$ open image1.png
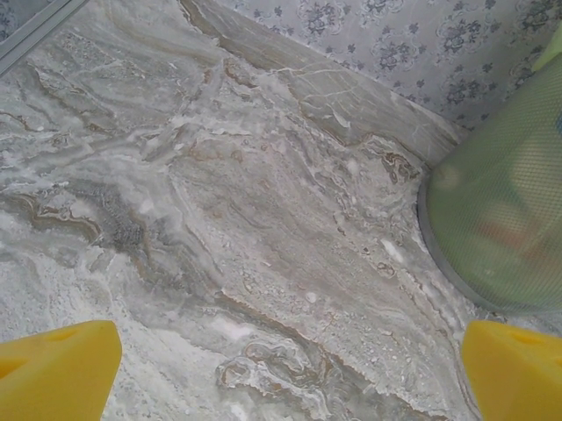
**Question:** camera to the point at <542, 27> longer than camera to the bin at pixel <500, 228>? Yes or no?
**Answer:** Yes

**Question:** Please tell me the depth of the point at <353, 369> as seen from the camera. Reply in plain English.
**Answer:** Maybe 12.4 inches.

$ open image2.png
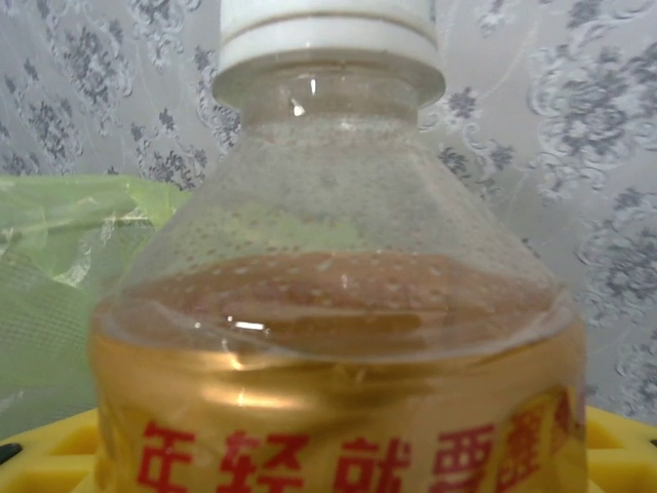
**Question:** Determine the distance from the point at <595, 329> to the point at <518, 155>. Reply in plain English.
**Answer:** Best guess: 4.7 inches.

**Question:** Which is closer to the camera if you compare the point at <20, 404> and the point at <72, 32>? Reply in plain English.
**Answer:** the point at <20, 404>

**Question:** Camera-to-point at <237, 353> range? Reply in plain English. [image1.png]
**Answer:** The depth is 11.4 inches.

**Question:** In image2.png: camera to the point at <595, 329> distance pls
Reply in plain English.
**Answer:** Looks like 9.1 inches.

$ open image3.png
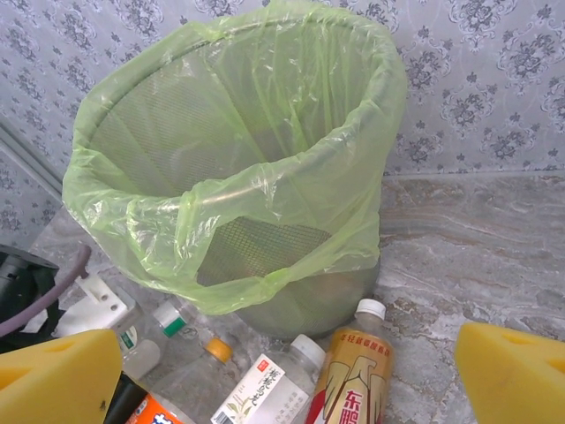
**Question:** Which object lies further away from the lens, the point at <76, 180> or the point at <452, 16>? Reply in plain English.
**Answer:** I think the point at <452, 16>.

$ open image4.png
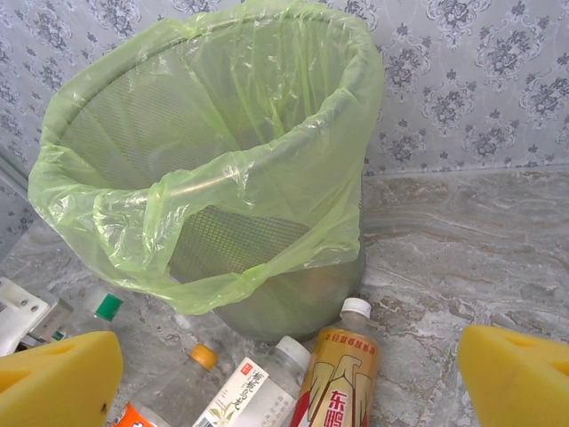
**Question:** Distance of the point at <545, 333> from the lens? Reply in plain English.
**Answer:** I'd estimate 13.6 inches.

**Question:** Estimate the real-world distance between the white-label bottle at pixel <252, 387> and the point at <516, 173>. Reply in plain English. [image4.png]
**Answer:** About 17.5 inches apart.

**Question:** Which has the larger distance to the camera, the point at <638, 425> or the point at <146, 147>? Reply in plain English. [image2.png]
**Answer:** I think the point at <146, 147>.

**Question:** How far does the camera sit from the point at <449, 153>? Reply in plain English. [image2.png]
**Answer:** About 8.0 inches from the camera.

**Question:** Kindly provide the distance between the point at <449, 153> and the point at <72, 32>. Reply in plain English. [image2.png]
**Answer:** I get 9.6 inches.

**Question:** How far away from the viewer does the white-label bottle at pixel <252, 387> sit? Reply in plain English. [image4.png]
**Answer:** About 13.2 inches.

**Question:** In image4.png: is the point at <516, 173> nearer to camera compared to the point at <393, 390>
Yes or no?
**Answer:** No

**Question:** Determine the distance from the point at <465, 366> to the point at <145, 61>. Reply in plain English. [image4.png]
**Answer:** The distance is about 14.8 inches.

